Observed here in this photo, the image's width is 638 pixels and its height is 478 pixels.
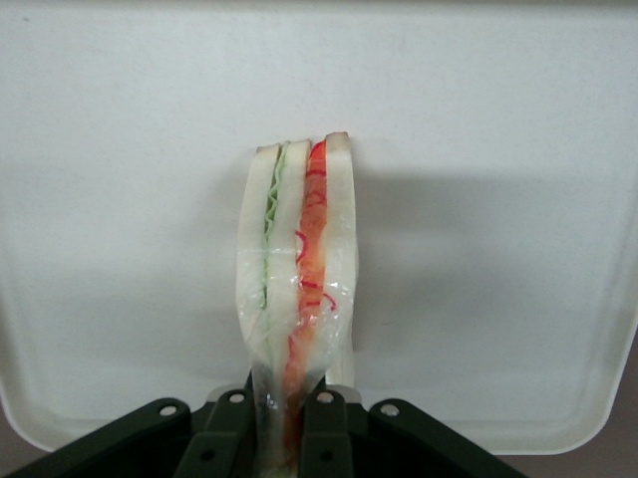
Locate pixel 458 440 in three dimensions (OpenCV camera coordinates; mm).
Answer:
(34, 50, 97)

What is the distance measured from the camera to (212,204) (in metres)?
0.209

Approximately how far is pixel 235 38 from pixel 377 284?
14.7 centimetres

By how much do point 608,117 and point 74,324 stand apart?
317mm

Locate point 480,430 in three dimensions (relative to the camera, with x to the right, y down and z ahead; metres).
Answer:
(0.106, 0.124, 0.255)

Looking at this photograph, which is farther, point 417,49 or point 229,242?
point 229,242

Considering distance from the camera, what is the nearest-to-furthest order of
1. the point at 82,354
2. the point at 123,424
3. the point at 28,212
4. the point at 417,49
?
1. the point at 123,424
2. the point at 417,49
3. the point at 28,212
4. the point at 82,354

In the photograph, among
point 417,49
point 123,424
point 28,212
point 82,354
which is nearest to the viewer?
point 123,424

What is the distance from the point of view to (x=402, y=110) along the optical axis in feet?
0.636

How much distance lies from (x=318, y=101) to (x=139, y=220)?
0.116 meters

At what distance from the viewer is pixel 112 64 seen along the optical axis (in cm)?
18.7

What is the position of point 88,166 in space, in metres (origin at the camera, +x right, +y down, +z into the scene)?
(-0.123, -0.041, 0.202)

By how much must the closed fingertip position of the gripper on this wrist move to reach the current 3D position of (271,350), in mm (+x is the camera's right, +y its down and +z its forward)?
(-4, -18, -40)

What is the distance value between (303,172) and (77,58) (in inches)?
5.03

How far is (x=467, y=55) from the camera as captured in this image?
18.6 centimetres

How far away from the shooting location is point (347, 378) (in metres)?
0.172

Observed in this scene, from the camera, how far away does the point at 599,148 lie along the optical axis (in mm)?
200

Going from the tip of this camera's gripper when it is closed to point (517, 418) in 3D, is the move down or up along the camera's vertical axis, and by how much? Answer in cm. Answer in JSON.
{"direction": "down", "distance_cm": 6.4}

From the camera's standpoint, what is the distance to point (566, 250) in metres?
0.217

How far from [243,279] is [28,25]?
0.166m

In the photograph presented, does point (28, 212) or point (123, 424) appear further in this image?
point (28, 212)

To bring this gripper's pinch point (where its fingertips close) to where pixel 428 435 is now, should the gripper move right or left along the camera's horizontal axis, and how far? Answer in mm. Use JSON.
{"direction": "right", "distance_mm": 39}

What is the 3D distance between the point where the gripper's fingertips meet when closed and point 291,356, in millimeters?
45

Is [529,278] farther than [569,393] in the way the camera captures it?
No

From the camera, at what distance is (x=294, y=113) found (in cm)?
19.4

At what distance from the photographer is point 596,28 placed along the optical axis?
7.19 inches

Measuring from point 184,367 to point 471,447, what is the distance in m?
0.193
